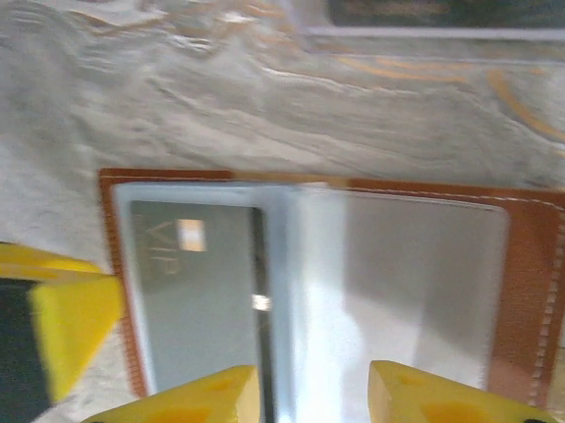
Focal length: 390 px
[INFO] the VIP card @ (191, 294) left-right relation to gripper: left
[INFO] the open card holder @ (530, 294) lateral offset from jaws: right: 0.061 m
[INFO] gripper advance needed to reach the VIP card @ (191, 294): 0.048 m
